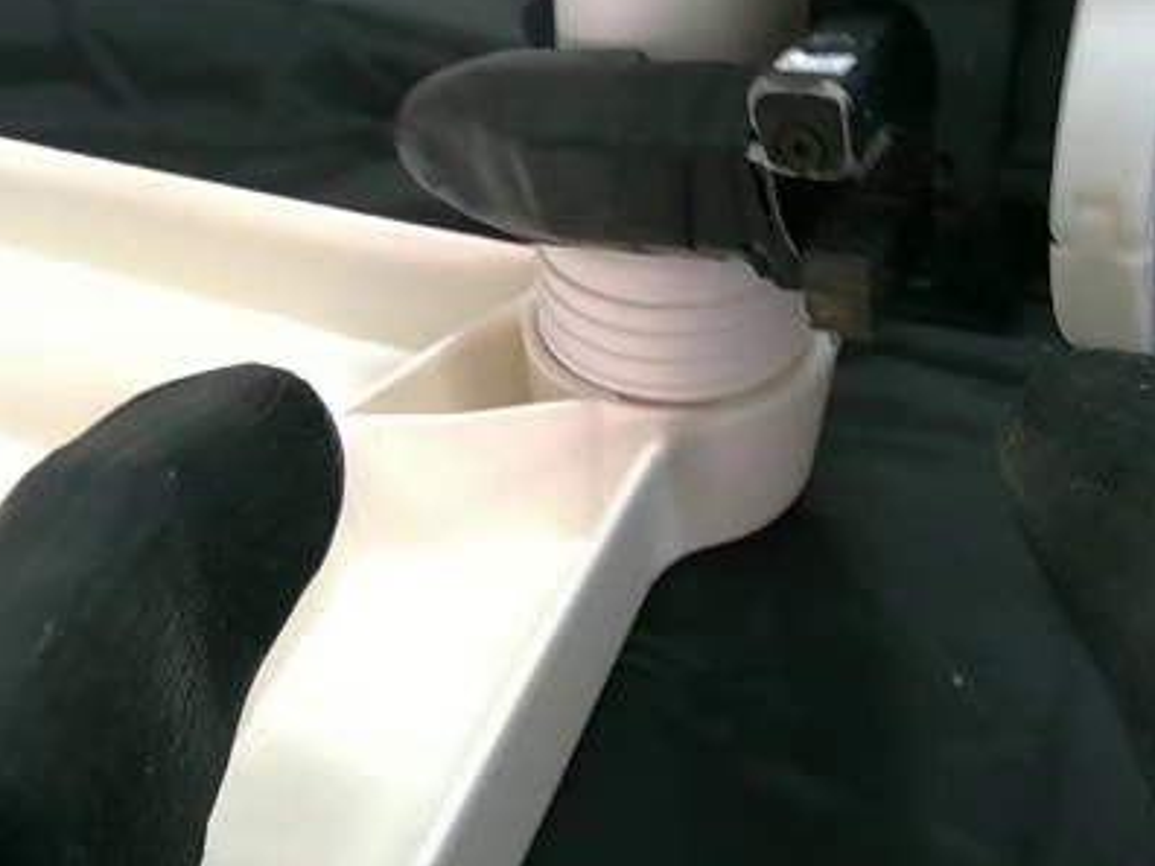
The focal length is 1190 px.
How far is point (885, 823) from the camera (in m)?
0.16
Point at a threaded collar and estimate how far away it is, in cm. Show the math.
Position in the image: (660, 333)
Edges: (526, 320), (811, 338)
Size in the image = √((811 − 526)² + (338 − 320)²) = 286 px
Physical size ≈ 4.6 cm
Depth = focal length × physical size / size in the image = 1190 × 4.6 / 286 = 19.1 cm
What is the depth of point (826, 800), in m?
0.16
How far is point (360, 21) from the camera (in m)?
0.33
